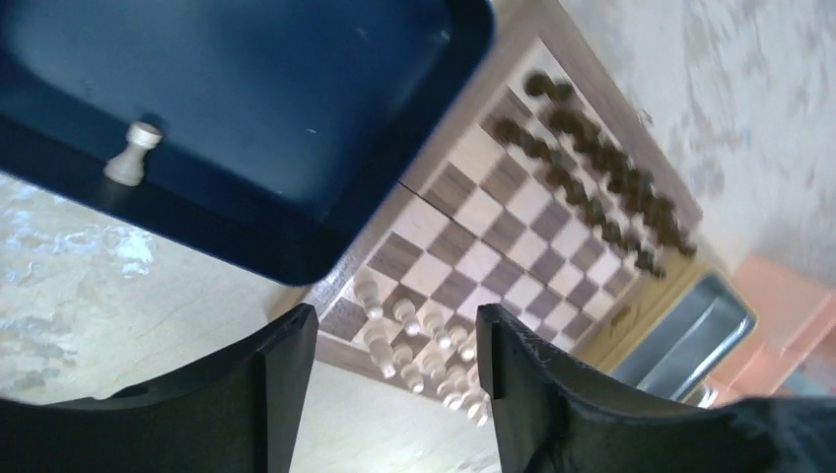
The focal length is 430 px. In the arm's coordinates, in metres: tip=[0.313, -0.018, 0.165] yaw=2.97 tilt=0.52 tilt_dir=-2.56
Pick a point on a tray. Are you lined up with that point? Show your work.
Tray: pixel (296, 79)
Spot straight below the gripper: (319, 178)
Offset right in the image ~ -0.007 m
Offset up in the image ~ 0.061 m
Image right, in the arm's axes = (cos(yaw), sin(yaw)) = (cos(2.97), sin(2.97)) = (-0.985, 0.171)
Image up, in the arm's axes = (-sin(yaw), cos(yaw)) = (-0.171, -0.985)
Move = offset right * image right + offset up * image up = -0.007 * (-0.985, 0.171) + 0.061 * (-0.171, -0.985) = (-0.004, -0.061) m
Goal = tip + move = (0.313, -0.018) + (-0.004, -0.061) = (0.309, -0.079) m
Length of the move = sqrt((-0.004)**2 + (-0.061)**2) = 0.061 m
Lined up (within 0.02 m)? 0.061 >= 0.02, so no
